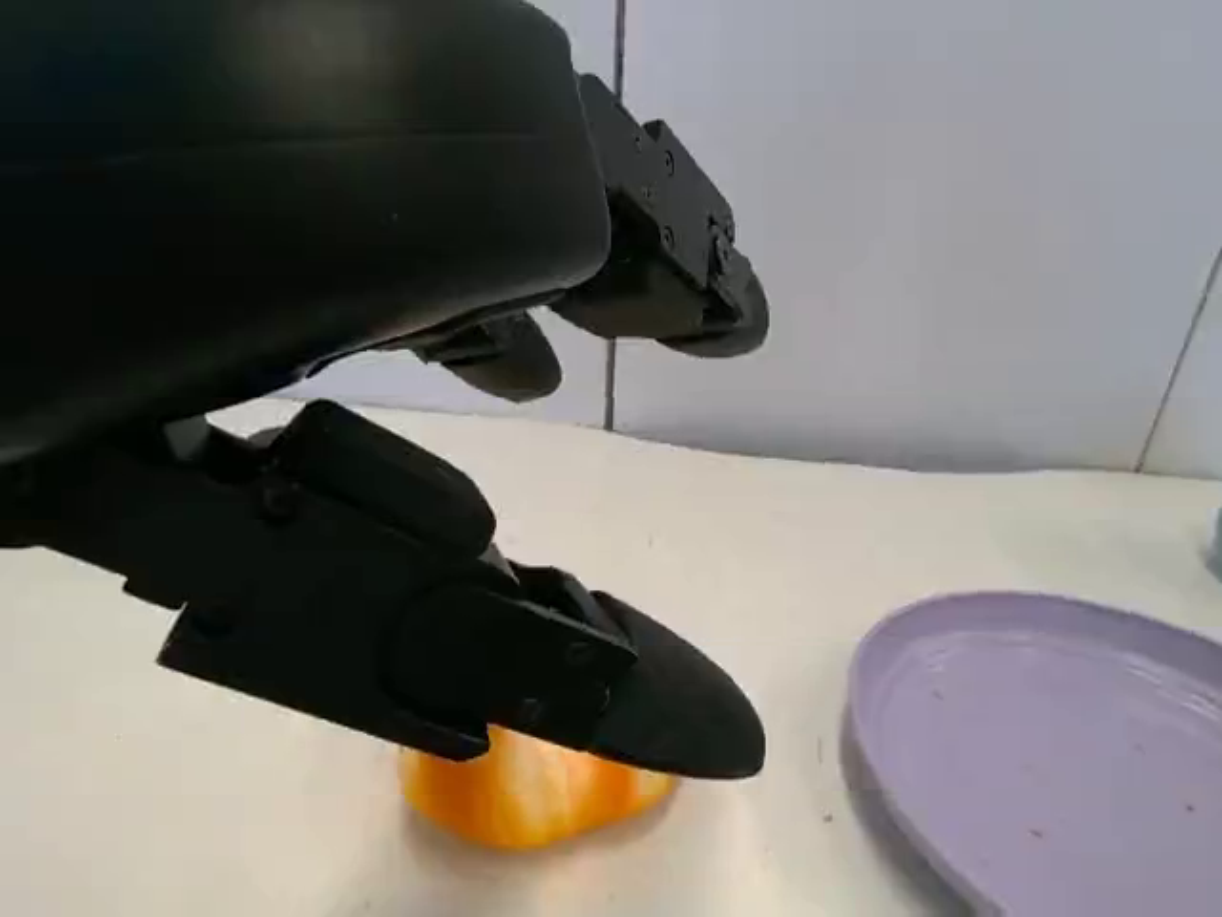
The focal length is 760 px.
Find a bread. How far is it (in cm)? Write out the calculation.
Position in the image: (526, 799)
Edges: (401, 763), (618, 823)
Apparent size = sqrt((618 - 401)^2 + (823 - 763)^2) = 225 px
Real size: about 7.8 cm
Depth = focal length * real size / apparent size = 760 * 7.8 / 225 = 26.3 cm
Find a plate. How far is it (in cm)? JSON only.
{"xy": [1051, 767], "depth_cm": 29.4}
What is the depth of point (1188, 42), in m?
0.434
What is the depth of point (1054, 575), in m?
0.438
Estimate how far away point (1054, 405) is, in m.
0.550
